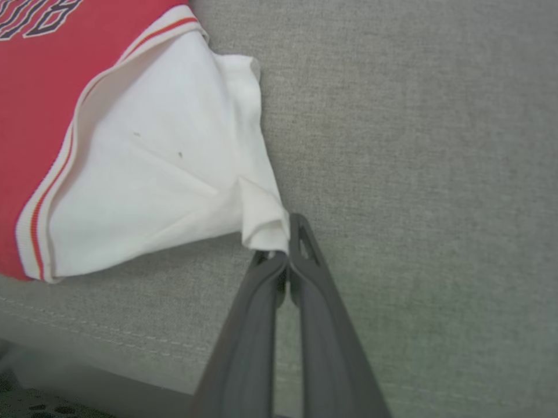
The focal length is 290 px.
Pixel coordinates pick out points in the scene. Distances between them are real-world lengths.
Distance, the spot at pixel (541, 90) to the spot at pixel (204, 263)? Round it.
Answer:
Close to 20 centimeters.
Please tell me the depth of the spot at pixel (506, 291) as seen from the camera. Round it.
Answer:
13 centimeters.
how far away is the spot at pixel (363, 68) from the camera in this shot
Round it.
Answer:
Around 15 centimeters.
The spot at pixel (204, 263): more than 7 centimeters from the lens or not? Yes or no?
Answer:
Yes.
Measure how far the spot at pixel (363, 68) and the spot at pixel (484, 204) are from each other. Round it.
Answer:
Around 9 centimeters.
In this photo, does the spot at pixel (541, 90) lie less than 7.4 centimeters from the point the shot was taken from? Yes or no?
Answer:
No.
